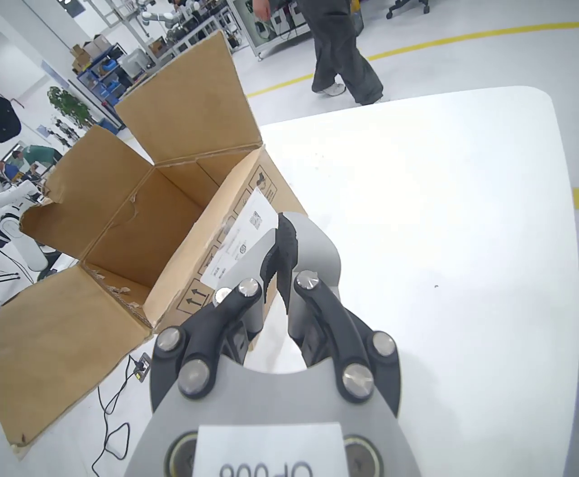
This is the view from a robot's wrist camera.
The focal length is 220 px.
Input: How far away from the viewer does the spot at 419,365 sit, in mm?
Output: 212 millimeters.
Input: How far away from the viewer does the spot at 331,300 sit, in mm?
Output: 76 millimeters.
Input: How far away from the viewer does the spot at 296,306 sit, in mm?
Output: 83 millimeters.
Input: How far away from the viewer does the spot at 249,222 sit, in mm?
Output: 262 millimeters.
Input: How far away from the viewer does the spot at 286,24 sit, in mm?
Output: 2727 millimeters.
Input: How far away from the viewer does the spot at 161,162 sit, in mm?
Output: 397 millimeters.
